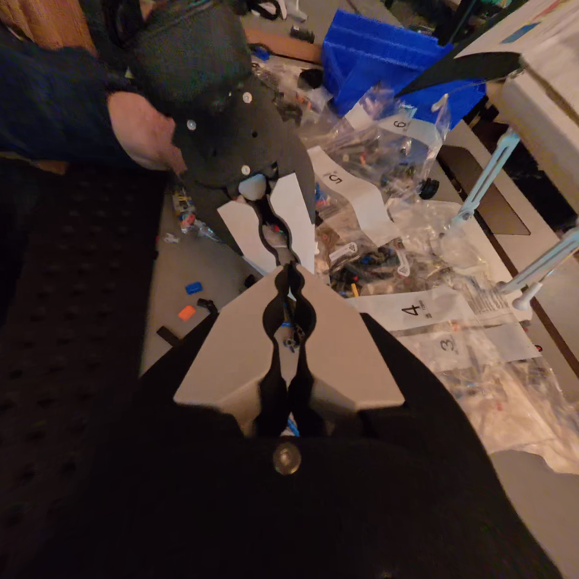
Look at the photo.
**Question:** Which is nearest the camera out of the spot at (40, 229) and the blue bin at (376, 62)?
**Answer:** The spot at (40, 229) is in front.

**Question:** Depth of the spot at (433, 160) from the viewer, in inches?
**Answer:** Approximately 15.7 in.

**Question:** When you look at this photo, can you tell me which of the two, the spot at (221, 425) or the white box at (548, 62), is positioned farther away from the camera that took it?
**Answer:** Looks like the white box at (548, 62).

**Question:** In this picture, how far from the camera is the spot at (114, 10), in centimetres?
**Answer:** Roughly 48.8 cm from the viewpoint.

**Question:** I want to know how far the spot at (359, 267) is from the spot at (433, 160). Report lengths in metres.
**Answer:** 0.269 m or so.

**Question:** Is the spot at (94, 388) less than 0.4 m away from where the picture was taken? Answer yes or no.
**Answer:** yes

